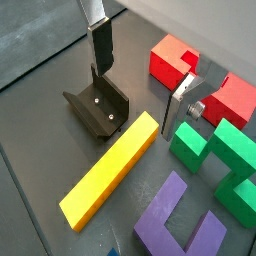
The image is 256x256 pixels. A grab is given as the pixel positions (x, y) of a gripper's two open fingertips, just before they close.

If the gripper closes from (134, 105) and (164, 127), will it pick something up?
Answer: No

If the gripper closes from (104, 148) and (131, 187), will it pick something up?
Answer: Yes

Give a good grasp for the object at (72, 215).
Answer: [[100, 153], [132, 184]]

